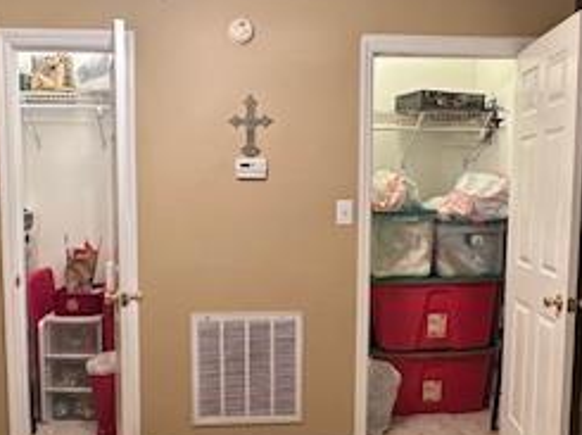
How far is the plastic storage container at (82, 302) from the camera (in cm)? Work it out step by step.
Edge pixels: (55, 302), (104, 302)
Real span ~ 27.7 cm
Span in the image = 104 - 55 = 49 px
Focal length ~ 590 px
Depth = focal length * real span / span in the image = 590 * 27.7 / 49 = 333.5 cm
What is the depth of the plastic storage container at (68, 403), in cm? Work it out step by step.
Edge pixels: (42, 406), (93, 405)
Real span ~ 28.9 cm
Span in the image = sqrt((93 - 42)**2 + (406 - 405)**2) = 51 px
Depth = focal length * real span / span in the image = 590 * 28.9 / 51 = 334.3 cm
